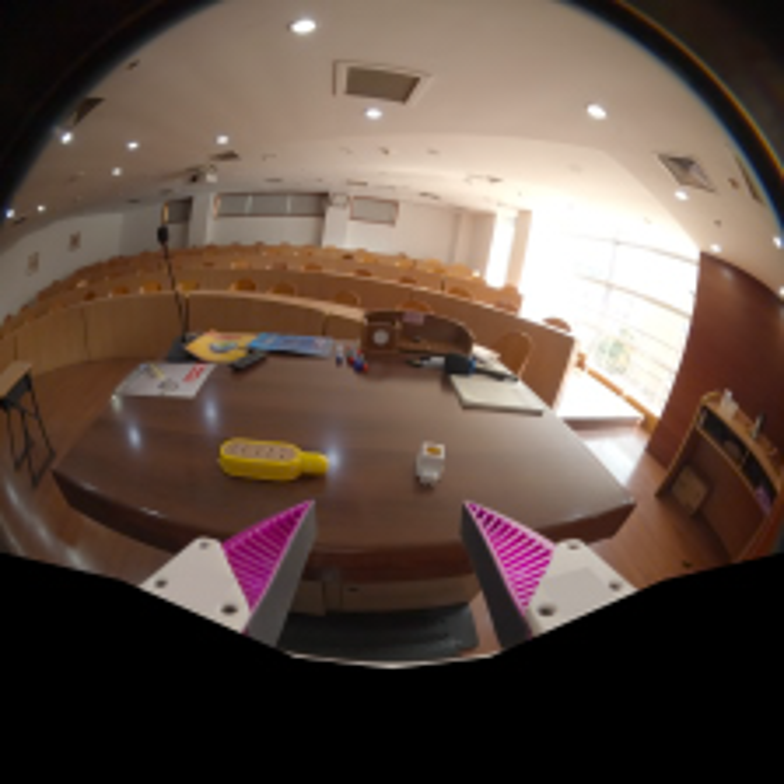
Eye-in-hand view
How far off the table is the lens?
35.0cm.

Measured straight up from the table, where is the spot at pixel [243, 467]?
2.4cm.

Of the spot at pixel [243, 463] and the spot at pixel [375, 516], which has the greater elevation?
The spot at pixel [243, 463].

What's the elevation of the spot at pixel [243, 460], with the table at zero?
3.4cm.

